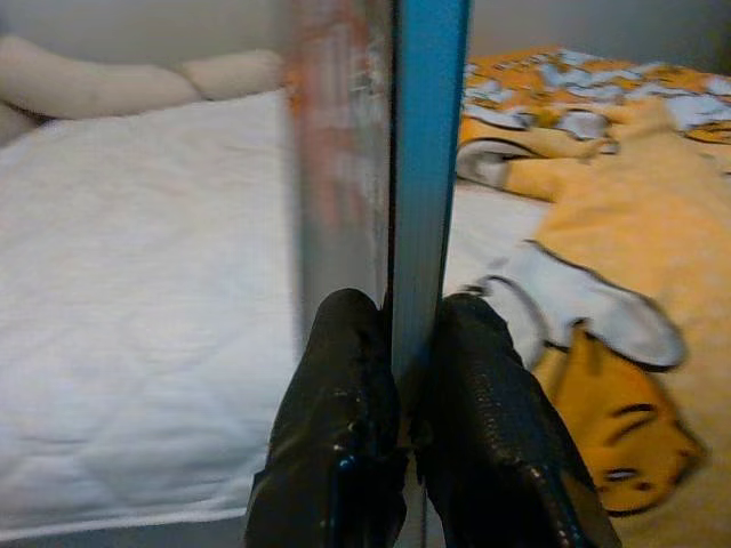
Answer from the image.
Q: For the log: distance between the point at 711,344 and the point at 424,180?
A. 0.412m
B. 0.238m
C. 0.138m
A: A
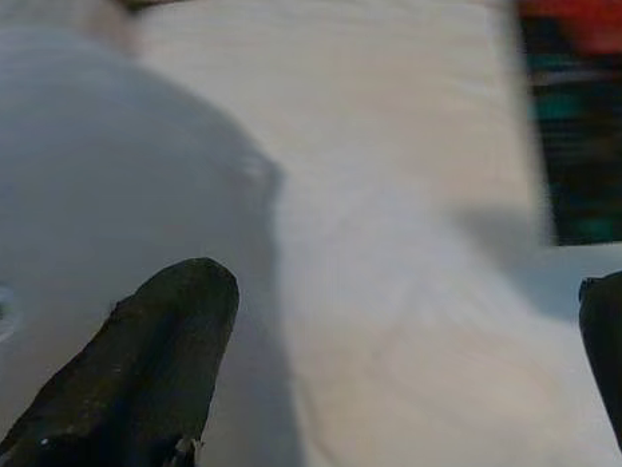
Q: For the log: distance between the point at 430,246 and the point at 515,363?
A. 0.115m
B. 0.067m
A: A
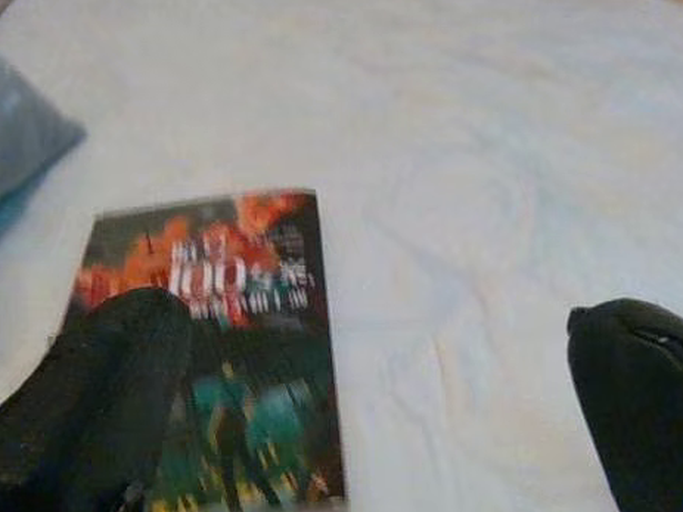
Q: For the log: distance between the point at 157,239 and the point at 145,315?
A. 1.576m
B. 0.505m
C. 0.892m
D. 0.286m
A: D
